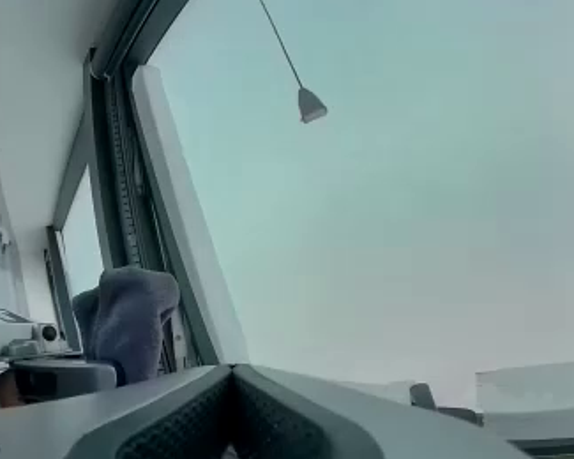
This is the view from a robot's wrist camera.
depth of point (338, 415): 6.7 cm
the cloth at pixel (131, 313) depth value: 17.2 cm
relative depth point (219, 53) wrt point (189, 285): -7.6 cm
